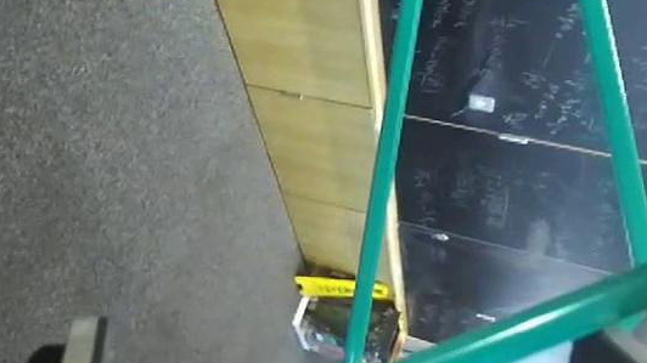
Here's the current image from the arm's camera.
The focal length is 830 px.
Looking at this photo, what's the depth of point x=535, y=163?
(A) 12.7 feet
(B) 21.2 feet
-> (A) 12.7 feet
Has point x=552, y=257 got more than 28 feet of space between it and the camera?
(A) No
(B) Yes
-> (A) No
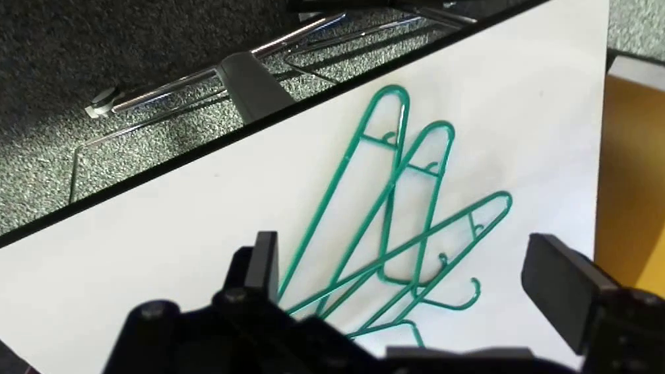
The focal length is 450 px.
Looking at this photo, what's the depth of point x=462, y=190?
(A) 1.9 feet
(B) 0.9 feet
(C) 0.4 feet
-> (A) 1.9 feet
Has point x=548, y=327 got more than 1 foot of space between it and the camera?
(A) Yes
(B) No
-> (A) Yes
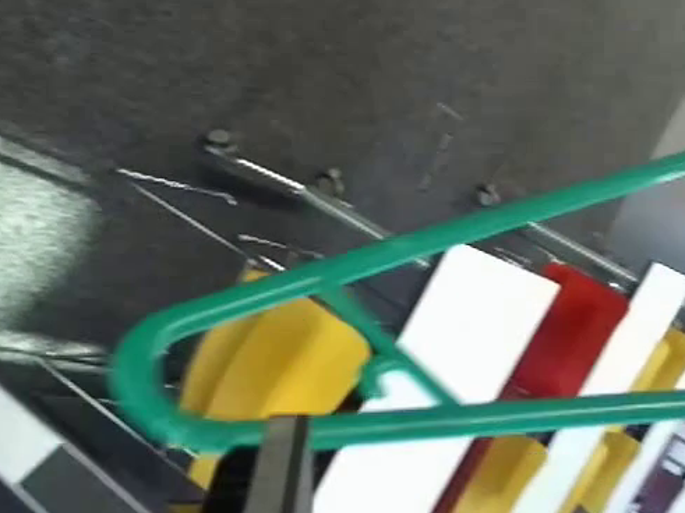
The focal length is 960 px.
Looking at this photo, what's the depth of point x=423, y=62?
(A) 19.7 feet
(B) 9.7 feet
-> (B) 9.7 feet
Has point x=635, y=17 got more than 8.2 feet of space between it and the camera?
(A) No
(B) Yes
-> (B) Yes
